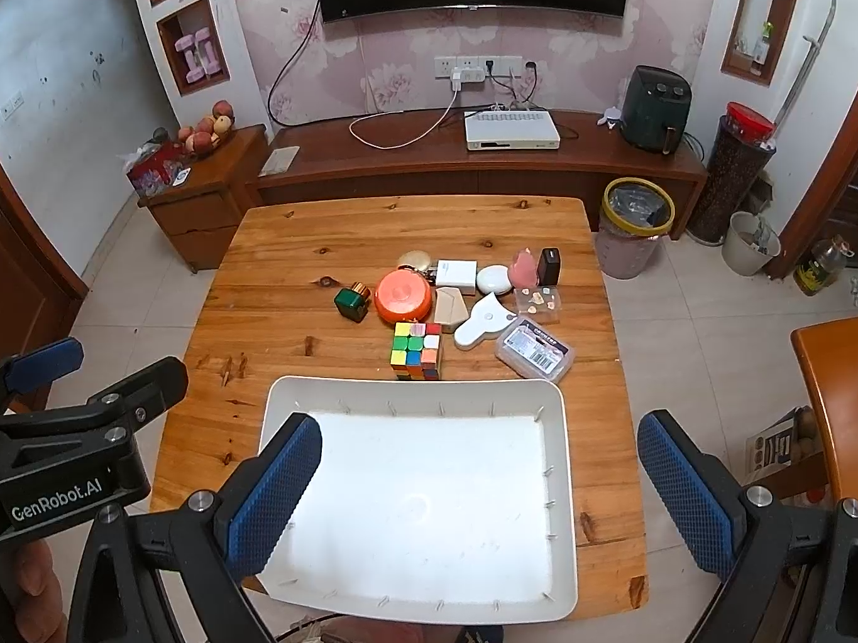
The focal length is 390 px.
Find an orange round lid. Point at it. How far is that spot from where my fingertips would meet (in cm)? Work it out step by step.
Where the fingertips would meet: pixel (484, 411), depth ≈ 12.9 cm
Orange round lid: pixel (403, 295), depth ≈ 49.3 cm
Forward = object depth - fingertip depth = 49.3 - 12.9 = 36.4 cm
Right of the fingertips ≈ -10.1 cm
Down from the fingertips ≈ -4.8 cm
Distance = √(forward² + right² + down²) = √(36.4² + (-10.1)² + (-4.8)²) = 38.1 cm
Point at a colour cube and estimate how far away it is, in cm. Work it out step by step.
Pixel: (417, 341)
Opposite edges: (391, 350), (441, 352)
Span in pixels = √((441 - 391)² + (352 - 350)²) = 50 px
Physical span ≈ 5.7 cm
Depth = focal length · physical span / span in pixels = 390 · 5.7 / 50 = 44.5 cm
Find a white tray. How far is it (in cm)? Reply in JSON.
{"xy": [435, 510], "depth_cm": 37.7}
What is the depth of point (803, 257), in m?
1.323
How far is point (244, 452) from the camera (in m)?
0.401
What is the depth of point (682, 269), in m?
1.416
